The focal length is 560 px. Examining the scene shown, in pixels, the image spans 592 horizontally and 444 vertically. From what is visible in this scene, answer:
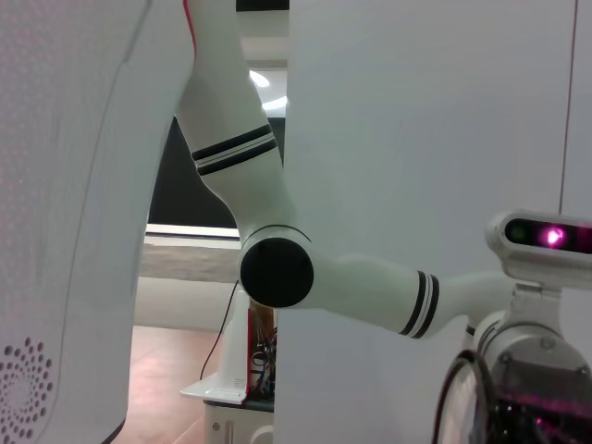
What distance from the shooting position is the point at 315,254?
449 millimetres

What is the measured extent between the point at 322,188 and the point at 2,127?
54.2cm

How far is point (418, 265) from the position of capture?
70.3 cm

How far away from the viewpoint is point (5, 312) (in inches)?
8.07

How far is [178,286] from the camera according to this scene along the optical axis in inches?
107.65

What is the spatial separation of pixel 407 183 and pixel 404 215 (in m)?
0.040

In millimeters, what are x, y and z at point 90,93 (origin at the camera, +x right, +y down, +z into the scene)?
(-92, -57, 245)

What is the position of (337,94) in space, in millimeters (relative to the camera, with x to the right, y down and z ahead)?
(45, -166, 719)

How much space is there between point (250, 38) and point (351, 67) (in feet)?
6.812

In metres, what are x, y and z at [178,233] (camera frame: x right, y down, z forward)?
(-0.757, 0.057, 3.412)

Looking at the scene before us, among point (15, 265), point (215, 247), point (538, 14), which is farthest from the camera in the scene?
point (215, 247)

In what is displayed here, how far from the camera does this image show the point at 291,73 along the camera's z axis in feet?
2.404

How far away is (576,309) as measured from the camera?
26.64 inches

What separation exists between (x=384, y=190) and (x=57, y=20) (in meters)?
0.528

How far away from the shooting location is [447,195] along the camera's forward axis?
2.271 ft

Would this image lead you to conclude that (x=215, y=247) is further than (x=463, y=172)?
Yes

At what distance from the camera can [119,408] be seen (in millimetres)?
300

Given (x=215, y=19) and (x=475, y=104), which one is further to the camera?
(x=475, y=104)

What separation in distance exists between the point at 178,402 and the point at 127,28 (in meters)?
2.081

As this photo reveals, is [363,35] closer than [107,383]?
No

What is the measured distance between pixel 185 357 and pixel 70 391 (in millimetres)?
2370

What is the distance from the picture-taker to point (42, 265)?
0.735 feet

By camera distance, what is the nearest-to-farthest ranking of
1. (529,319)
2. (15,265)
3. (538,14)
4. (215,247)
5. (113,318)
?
(15,265), (113,318), (529,319), (538,14), (215,247)
